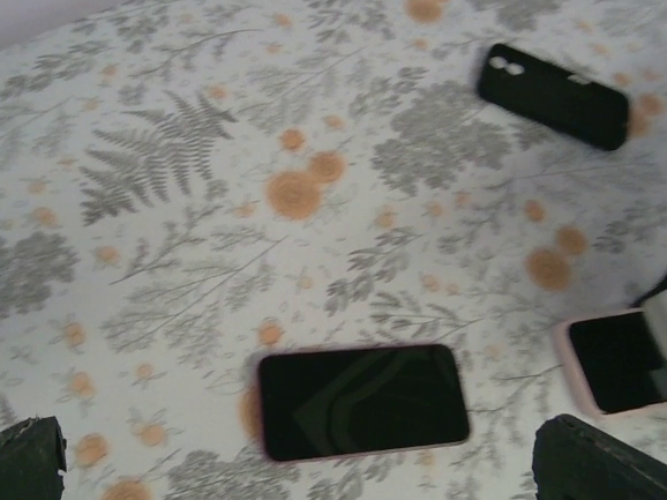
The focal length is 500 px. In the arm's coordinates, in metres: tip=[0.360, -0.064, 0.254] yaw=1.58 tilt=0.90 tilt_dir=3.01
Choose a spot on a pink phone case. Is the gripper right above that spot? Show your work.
Pink phone case: pixel (582, 394)
Going straight down, the gripper lands at: (236, 488)
Offset right in the picture ≈ 0.254 m
Offset up in the picture ≈ 0.062 m
Picture right, in the arm's axes = (cos(yaw), sin(yaw)) = (cos(1.58), sin(1.58)) = (-0.009, 1.000)
Picture up, in the arm's axes = (-sin(yaw), cos(yaw)) = (-1.000, -0.009)
Move = offset right × picture right + offset up × picture up = 0.254 × (-0.009, 1.000) + 0.062 × (-1.000, -0.009) = (-0.064, 0.253) m
New position = tip + move = (0.360, -0.064) + (-0.064, 0.253) = (0.296, 0.189) m
Distance to move = √((-0.064)² + 0.253²) = 0.261 m
Lined up (within 0.02 m)? 0.261 ≥ 0.02, so no
